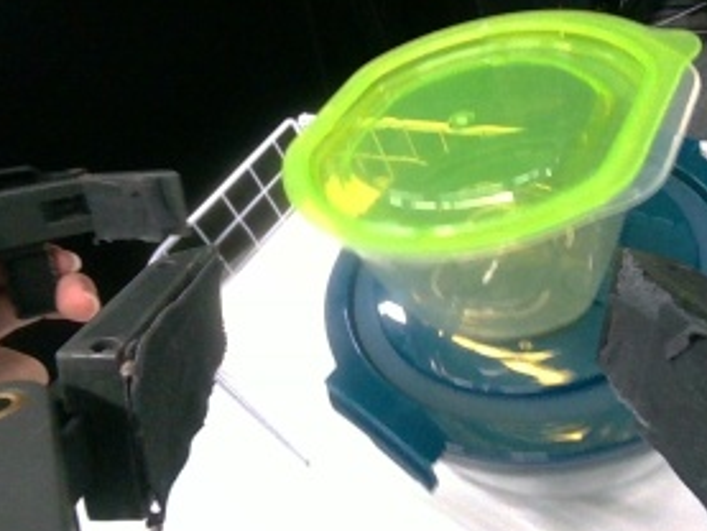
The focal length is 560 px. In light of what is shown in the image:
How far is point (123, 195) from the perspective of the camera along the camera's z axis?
19.6 centimetres

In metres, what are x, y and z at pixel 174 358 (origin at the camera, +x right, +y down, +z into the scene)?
(-0.026, 0.013, 0.080)

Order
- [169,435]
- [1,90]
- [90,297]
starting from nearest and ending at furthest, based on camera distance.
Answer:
[169,435]
[90,297]
[1,90]

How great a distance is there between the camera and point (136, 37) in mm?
1033

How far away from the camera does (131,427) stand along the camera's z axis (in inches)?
2.74

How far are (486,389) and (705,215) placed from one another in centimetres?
9.6

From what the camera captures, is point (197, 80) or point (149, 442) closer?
point (149, 442)

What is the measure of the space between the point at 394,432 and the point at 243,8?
1216mm

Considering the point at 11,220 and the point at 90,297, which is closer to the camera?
the point at 11,220

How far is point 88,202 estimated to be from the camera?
7.88 inches

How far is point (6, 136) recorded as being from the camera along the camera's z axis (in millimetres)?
921

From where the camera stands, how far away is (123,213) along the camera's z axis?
198mm

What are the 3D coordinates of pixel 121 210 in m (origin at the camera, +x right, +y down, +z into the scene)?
(-0.083, -0.020, 0.198)

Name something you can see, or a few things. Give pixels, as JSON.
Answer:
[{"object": "tub", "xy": [493, 167]}]

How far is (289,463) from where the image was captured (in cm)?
48.3

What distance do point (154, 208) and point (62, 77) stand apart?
930mm

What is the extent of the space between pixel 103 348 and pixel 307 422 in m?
0.452

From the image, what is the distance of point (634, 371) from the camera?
88 millimetres
